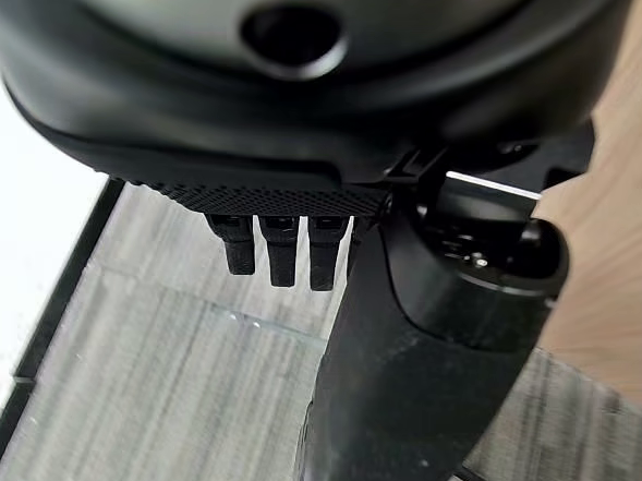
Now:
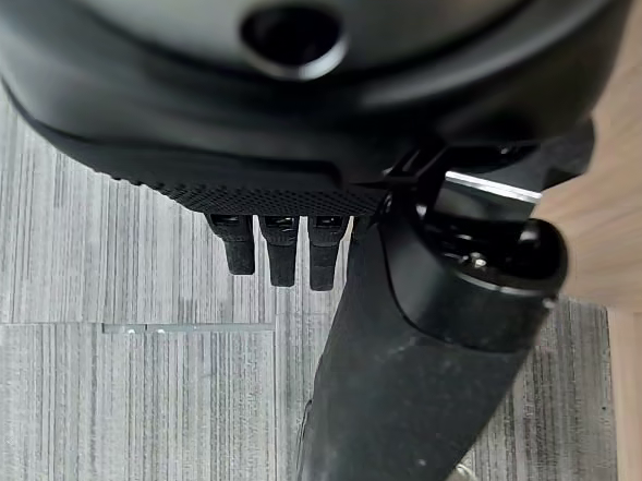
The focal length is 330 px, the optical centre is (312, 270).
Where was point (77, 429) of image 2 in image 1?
[161, 383]
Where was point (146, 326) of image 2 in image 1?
[246, 317]
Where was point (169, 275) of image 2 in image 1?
hidden
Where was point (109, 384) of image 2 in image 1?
[200, 354]
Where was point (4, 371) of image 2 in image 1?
[123, 315]
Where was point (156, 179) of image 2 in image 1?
on the gripper
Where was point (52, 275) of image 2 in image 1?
[189, 253]
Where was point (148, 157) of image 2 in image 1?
on the gripper
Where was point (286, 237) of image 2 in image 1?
on the gripper
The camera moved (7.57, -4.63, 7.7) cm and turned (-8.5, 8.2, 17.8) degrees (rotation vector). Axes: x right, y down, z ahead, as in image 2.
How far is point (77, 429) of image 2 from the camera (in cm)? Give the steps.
In image 1: (161, 383)
Lens distortion: small
Corrected for the turn = (161, 383) rotated by (8.5, -8.2, -17.8) degrees = (146, 385)
Parallax in x = 146 - 77 = 69 px
Pixels from centre = 146 - 312 = -166 px
Depth = (focal length × move right - pixels from centre × move ahead) / parallax = (330 × 7.57 - (-166) × 7.7) / 69 = (2498.1 - (-1278.2)) / 69 = 3776.3 / 69 = 54.7 cm
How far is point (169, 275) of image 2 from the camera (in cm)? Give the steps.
In image 1: hidden, so can't triangulate
Estimated depth ≈ 54.3 cm
